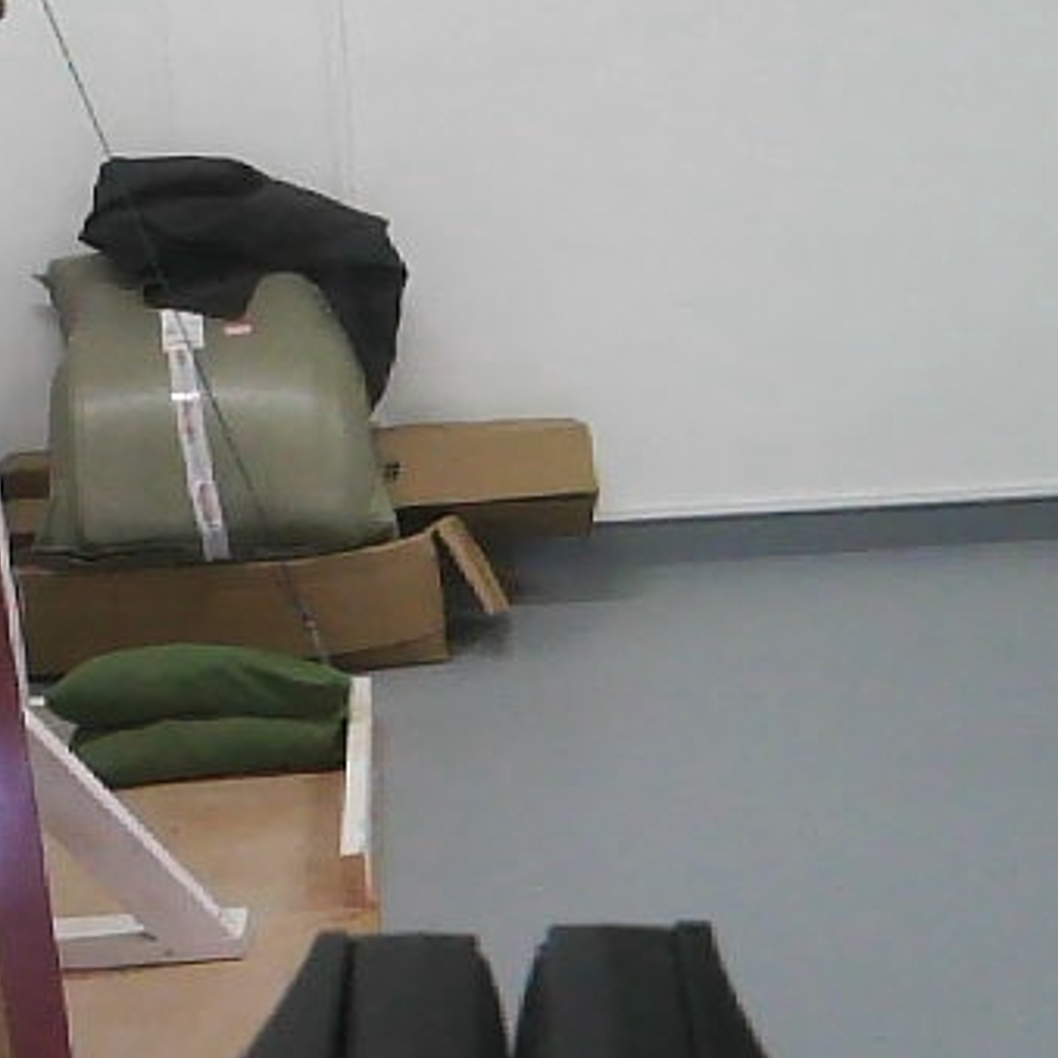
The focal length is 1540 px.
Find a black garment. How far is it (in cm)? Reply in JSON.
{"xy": [244, 229], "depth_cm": 289.9}
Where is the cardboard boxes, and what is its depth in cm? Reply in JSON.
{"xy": [232, 597], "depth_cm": 283.0}
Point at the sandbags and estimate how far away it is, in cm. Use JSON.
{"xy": [198, 688], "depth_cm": 240.8}
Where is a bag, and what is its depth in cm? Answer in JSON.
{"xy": [244, 435], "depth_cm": 276.7}
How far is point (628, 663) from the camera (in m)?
2.905
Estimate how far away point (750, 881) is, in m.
2.089
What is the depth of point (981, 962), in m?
1.877
